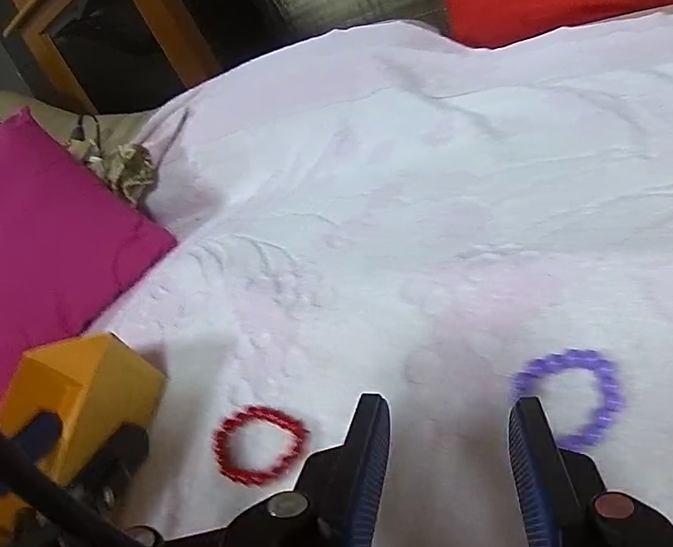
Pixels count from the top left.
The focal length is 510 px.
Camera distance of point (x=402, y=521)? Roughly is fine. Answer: About 9 inches.
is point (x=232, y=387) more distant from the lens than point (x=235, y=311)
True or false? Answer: False.
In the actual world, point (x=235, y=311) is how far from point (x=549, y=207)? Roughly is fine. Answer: About 10 inches.
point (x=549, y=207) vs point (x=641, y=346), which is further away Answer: Point (x=549, y=207).
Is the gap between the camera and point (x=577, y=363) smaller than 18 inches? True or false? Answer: True.
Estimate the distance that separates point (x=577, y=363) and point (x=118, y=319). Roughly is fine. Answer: About 19 inches.
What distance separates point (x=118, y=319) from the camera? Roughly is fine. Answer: About 21 inches.
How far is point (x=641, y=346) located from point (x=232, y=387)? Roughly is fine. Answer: About 11 inches.
